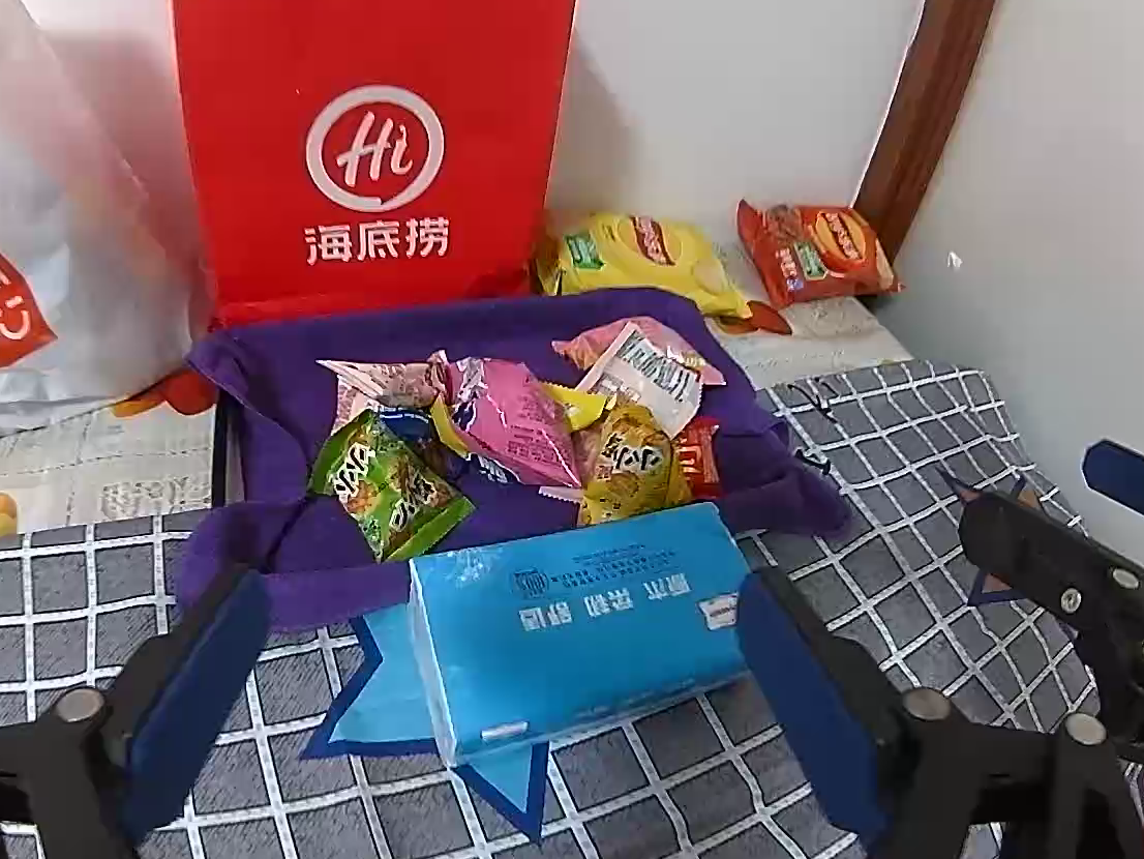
What's the distance from my viewpoint to the orange chip bag at pixel (809, 250)?
It's 577 millimetres away.
What's the distance from my viewpoint to the pink packet at pixel (510, 419)?
It's 337 millimetres away.
What's the distance from my viewpoint to the purple cloth at pixel (297, 536)?
It's 330 millimetres away.
What's the distance from my viewpoint to the red paper bag at pixel (371, 101)?
It's 338 millimetres away.
What's the distance from my viewpoint to the yellow chip bag at pixel (602, 250)?
It's 507 millimetres away.
